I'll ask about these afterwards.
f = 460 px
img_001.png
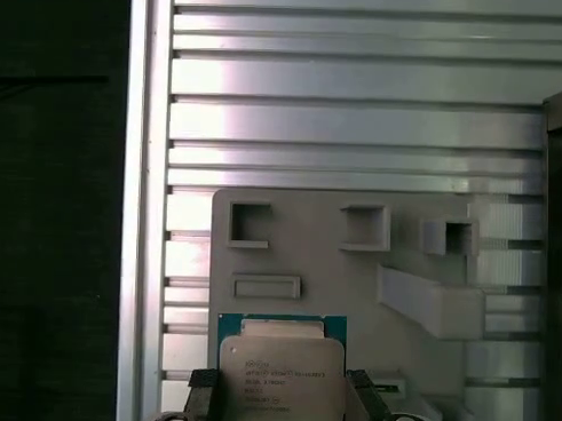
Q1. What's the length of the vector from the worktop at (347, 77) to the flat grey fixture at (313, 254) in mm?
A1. About 158 mm.

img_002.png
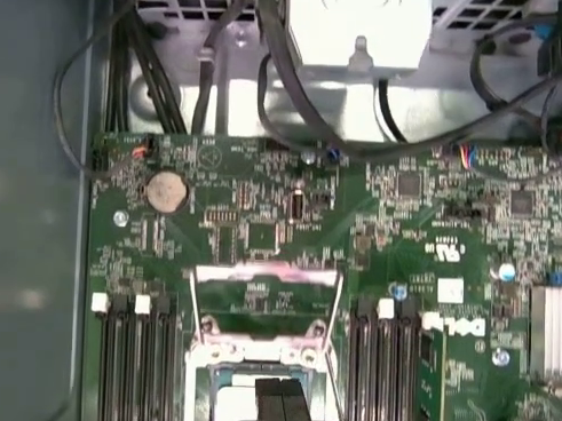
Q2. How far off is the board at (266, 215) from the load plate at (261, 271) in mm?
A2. 28 mm

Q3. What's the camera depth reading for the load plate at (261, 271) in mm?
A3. Depth: 229 mm.

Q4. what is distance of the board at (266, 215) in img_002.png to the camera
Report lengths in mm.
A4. About 231 mm.

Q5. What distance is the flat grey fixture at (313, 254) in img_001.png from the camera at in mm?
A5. 388 mm.

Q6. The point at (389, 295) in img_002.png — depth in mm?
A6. Looks like 232 mm.

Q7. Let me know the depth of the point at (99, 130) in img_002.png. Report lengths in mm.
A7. About 237 mm.

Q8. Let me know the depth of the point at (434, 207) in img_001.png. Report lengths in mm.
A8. Estimated at 397 mm.

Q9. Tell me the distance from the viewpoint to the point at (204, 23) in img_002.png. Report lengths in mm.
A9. Looks like 241 mm.

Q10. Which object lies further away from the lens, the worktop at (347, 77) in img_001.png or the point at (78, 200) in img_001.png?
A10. the point at (78, 200) in img_001.png

